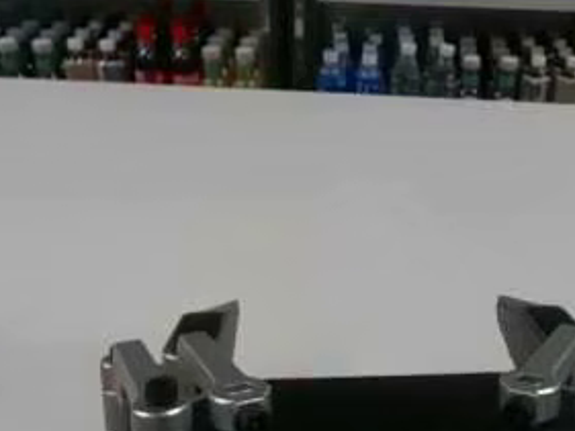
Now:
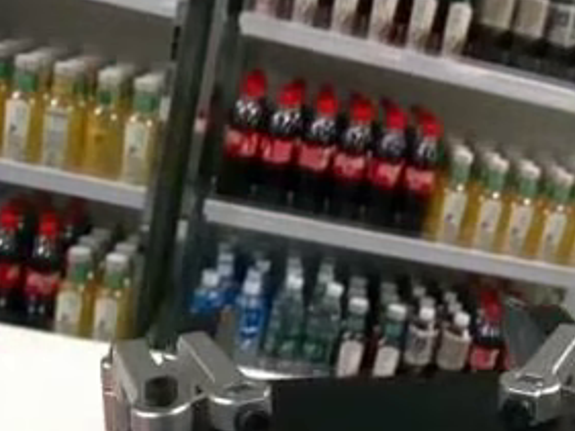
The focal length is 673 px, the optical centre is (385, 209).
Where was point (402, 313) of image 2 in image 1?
[513, 64]
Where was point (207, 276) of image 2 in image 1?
[327, 55]
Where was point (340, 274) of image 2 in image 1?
[450, 35]
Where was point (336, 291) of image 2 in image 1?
[449, 51]
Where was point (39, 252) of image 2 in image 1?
[178, 55]
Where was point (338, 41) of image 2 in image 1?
out of view
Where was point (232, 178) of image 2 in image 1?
out of view
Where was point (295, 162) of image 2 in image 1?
out of view
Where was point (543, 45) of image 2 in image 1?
out of view
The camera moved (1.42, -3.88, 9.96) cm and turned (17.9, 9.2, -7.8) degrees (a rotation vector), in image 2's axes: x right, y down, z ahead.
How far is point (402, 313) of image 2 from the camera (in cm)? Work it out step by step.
Match in image 1: (513, 64)
Lens distortion: small
With the camera's turn undone = (513, 64) rotated by (-17.9, -9.2, 7.8) degrees = (406, 288)
Shift in y = 288 - 313 = -25 px
Pixels from centre = 288 - 209 = 79 px
Depth = (focal length * move down - pixels from centre * move ahead) / shift = (673 * (-3.88) - 79 * 9.96) / (-25) = (-2611.24 - 786.84) / (-25) = -3398.08 / (-25) = 135.9 cm
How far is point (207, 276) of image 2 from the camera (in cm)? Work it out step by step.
Match in image 1: (327, 55)
Lens distortion: small
With the camera's turn undone = (327, 55) rotated by (-17.9, -9.2, 7.8) degrees = (225, 253)
Shift in y = 253 - 276 = -23 px
Pixels from centre = 253 - 209 = 44 px
Depth = (focal length * move down - pixels from centre * move ahead) / shift = (673 * (-3.88) - 44 * 9.96) / (-23) = (-2611.24 - 438.24) / (-23) = -3049.48 / (-23) = 132.6 cm
